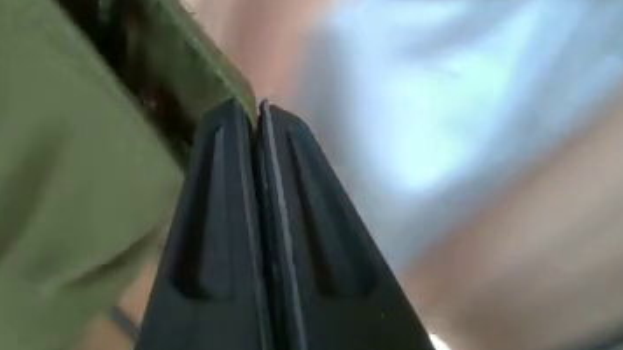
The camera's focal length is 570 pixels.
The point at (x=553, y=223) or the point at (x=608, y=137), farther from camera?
The point at (x=553, y=223).

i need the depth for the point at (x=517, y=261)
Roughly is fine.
Approx. 942 millimeters.

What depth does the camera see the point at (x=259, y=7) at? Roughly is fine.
Approx. 825 millimeters.

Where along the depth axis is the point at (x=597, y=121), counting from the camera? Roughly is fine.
Approx. 724 millimeters.

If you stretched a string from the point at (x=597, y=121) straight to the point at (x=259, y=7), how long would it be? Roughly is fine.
Approx. 453 millimeters.

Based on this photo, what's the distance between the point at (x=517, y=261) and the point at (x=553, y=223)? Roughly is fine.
Approx. 112 millimeters.

